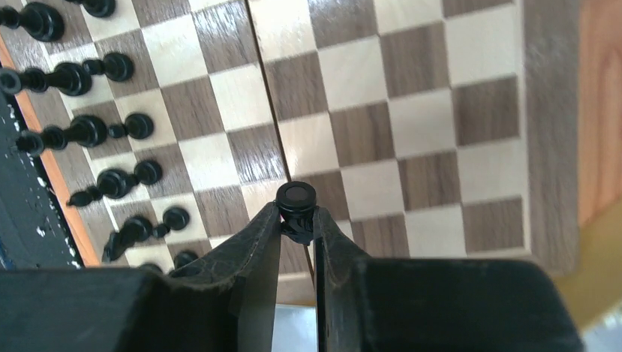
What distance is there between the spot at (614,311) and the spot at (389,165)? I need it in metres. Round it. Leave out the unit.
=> 0.12
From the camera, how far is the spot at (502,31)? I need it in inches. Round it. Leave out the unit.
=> 6
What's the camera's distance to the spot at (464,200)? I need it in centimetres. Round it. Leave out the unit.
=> 17
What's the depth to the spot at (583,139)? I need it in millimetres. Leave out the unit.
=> 176
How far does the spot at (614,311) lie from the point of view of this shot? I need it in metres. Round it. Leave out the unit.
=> 0.15
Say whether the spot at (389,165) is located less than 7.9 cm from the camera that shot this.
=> no
